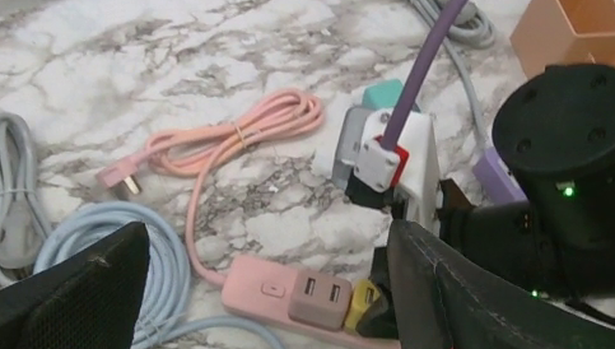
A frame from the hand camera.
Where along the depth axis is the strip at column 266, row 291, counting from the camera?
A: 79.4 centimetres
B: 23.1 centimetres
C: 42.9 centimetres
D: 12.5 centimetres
C: 42.9 centimetres
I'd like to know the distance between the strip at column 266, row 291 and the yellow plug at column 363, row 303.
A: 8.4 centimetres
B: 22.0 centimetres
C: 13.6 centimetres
A: 8.4 centimetres
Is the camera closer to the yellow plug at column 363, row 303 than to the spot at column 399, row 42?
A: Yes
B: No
A: Yes
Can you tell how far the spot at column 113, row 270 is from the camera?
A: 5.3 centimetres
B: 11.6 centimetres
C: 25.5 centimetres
B: 11.6 centimetres
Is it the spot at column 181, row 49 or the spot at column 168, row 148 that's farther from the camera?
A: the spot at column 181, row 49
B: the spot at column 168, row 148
A: the spot at column 181, row 49
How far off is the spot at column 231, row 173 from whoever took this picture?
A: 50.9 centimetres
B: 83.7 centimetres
A: 50.9 centimetres
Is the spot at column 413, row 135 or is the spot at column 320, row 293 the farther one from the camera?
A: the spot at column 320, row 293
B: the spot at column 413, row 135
A: the spot at column 320, row 293
